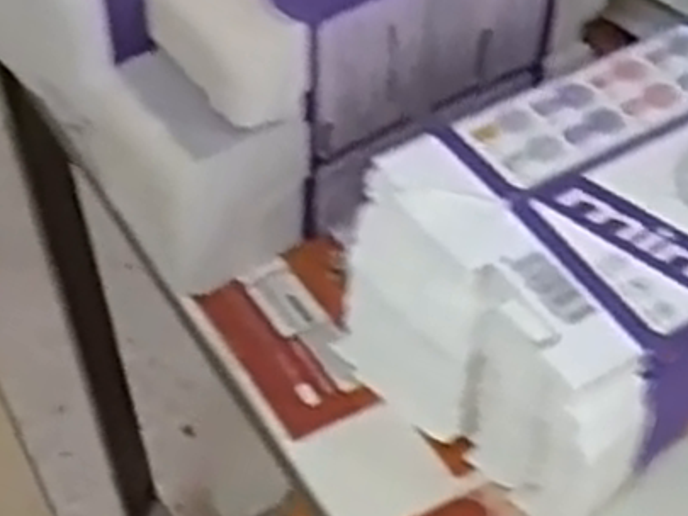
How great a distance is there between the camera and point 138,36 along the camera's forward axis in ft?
1.771

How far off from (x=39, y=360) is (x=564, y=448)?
1106mm

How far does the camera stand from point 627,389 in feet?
1.414

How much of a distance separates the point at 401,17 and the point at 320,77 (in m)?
0.043

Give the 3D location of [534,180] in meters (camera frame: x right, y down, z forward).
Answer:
(0.070, -0.028, 0.471)

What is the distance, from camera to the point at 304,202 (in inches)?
21.92

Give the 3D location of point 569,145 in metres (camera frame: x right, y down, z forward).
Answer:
(0.085, -0.042, 0.485)

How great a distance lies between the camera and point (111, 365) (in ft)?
3.415

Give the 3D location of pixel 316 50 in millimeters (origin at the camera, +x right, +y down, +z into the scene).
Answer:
(-11, -81, 503)

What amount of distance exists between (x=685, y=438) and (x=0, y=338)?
1.116 metres

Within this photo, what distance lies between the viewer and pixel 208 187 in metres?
0.519

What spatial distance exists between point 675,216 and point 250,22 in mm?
179

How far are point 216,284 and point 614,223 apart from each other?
0.604 feet

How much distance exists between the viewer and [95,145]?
0.592 m

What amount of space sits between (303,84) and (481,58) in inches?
3.95

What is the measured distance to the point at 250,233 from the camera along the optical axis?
553 mm

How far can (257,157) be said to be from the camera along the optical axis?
0.523m

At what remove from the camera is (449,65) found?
22.14 inches
